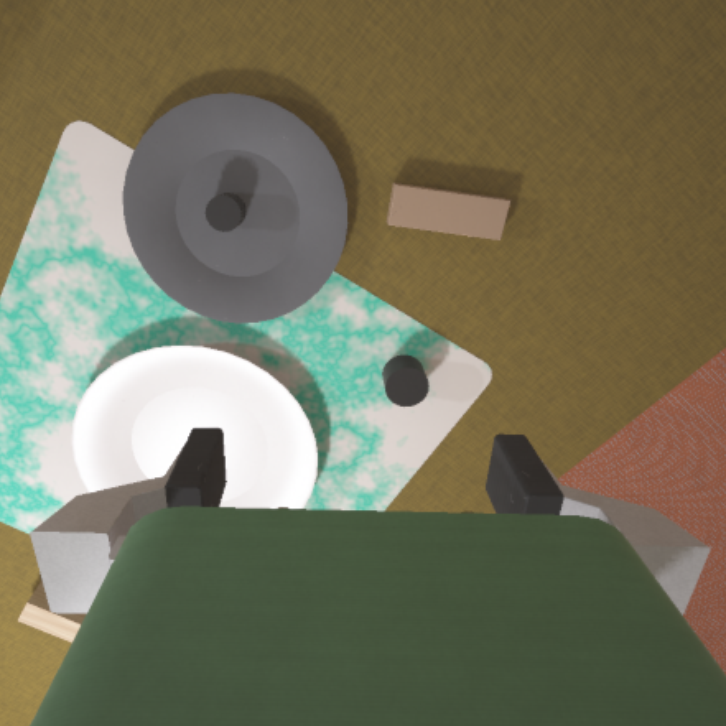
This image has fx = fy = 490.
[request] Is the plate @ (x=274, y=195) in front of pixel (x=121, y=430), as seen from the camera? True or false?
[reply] True
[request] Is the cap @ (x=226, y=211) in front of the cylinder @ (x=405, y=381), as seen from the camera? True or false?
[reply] True
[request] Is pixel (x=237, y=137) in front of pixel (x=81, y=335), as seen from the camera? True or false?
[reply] True
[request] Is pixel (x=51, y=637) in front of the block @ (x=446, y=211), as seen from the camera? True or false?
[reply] False
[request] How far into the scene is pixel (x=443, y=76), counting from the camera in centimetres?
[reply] Approximately 36.7 centimetres.
